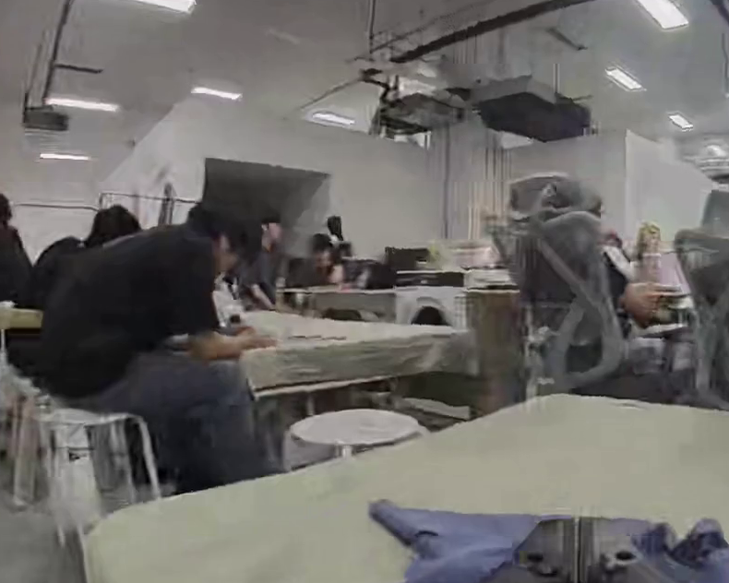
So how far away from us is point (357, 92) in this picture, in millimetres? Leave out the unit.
7704
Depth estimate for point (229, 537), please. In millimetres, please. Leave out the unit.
625
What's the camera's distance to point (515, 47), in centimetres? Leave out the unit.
725.7
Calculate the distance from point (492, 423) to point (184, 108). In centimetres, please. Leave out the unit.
674.1
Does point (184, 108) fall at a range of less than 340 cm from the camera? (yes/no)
No
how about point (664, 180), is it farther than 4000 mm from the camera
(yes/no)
Yes
